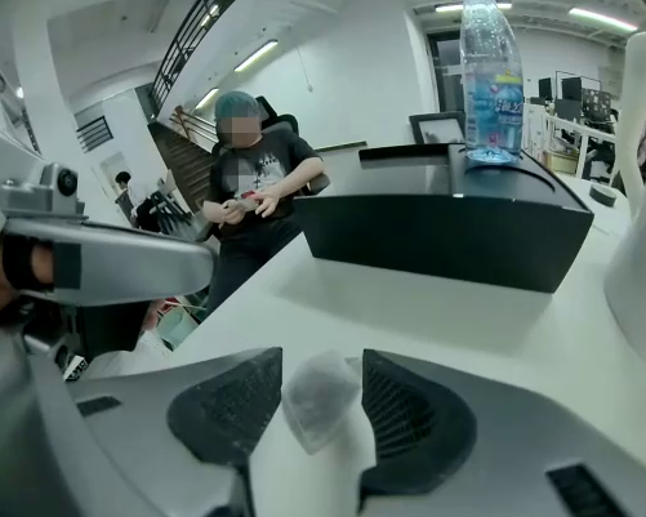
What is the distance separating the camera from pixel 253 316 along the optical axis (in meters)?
0.189

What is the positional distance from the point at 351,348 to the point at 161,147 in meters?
3.703

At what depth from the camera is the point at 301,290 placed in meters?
0.199

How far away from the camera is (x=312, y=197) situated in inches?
6.84

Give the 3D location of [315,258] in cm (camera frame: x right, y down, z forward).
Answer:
(-0.9, 0.0, 23.4)

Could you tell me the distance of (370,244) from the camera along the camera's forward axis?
0.578ft

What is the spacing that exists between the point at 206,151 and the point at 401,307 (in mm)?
5249

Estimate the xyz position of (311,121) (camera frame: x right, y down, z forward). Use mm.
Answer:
(-236, -2701, 3374)

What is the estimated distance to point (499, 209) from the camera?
98 mm

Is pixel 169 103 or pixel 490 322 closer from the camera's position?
pixel 490 322

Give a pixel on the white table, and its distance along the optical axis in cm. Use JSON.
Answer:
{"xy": [430, 317], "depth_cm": 13.6}

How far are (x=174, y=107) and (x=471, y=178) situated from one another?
20.705 ft

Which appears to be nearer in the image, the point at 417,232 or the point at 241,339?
the point at 417,232

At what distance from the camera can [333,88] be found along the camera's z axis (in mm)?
2732

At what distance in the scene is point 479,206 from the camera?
0.106 m

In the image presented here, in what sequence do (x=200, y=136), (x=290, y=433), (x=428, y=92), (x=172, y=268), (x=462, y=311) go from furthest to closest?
1. (x=200, y=136)
2. (x=428, y=92)
3. (x=462, y=311)
4. (x=290, y=433)
5. (x=172, y=268)

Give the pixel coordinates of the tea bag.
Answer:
(321, 405)

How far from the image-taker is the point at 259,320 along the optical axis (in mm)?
183

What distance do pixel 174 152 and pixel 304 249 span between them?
5.241m
